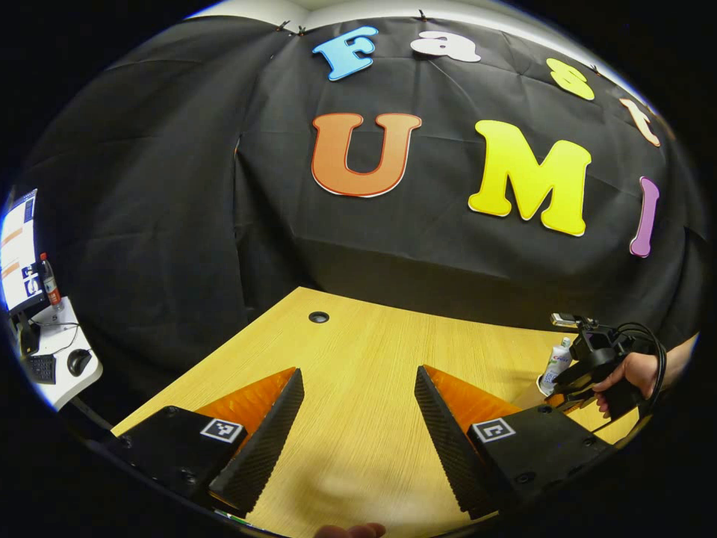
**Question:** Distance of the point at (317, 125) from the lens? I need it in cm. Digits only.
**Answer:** 57.5

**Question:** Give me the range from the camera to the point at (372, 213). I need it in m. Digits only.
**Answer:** 0.612

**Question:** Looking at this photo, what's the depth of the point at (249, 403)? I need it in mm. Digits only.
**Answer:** 93

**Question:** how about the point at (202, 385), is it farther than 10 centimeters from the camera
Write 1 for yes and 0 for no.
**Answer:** 1

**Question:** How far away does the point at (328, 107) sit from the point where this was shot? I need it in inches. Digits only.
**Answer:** 21.7

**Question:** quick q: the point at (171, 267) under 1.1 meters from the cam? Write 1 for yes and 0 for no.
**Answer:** 1

